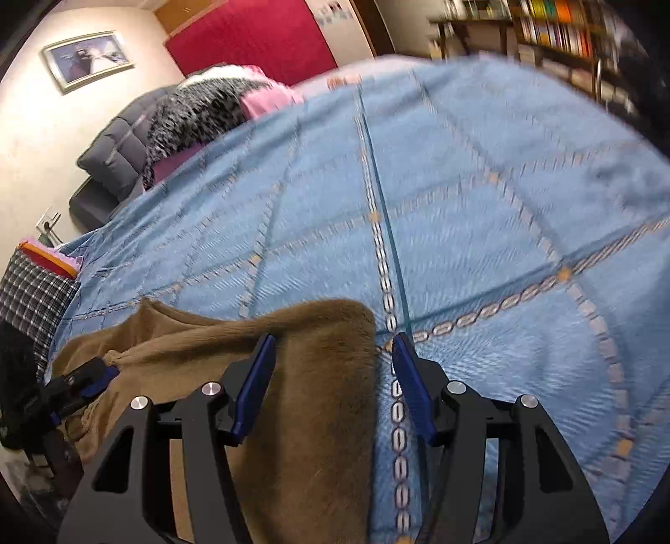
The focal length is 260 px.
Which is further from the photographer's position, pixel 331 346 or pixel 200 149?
pixel 200 149

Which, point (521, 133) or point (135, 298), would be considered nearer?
point (521, 133)

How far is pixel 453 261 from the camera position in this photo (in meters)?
0.165

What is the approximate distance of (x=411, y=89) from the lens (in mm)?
364

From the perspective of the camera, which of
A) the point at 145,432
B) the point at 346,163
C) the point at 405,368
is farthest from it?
the point at 346,163

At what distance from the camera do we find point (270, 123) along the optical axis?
0.483 meters

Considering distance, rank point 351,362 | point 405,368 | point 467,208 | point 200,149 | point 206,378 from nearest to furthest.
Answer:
point 405,368
point 351,362
point 206,378
point 467,208
point 200,149

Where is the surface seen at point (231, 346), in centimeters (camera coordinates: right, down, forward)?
(-6.4, 4.6, 15.3)

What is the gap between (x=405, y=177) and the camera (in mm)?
241

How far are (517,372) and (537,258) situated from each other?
84 millimetres

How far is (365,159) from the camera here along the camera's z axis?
290 mm

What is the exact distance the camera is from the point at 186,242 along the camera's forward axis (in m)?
0.352

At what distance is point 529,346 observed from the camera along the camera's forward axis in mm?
106

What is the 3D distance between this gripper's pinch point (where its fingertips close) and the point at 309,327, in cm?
1.9

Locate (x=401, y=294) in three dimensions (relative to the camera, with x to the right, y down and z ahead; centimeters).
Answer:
(4.8, 1.3, 16.8)

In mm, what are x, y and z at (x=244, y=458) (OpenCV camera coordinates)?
(-46, 99, 107)

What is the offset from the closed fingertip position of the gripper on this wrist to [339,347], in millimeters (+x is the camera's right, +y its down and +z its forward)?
(4, 1, 2)

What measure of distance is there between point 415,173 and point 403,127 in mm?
123

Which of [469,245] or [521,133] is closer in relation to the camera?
[469,245]

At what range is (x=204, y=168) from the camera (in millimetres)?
511

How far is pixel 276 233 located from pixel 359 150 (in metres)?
0.162

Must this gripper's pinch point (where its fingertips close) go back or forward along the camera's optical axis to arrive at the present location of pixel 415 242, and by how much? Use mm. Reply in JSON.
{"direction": "forward", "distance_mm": 59}

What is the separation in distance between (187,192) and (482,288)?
572 millimetres

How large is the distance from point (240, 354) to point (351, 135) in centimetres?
33.6

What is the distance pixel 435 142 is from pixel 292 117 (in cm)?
33.4

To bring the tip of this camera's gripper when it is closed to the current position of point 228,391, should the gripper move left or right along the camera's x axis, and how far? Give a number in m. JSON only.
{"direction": "left", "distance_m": 0.036}

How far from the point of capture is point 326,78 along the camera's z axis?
1746 millimetres
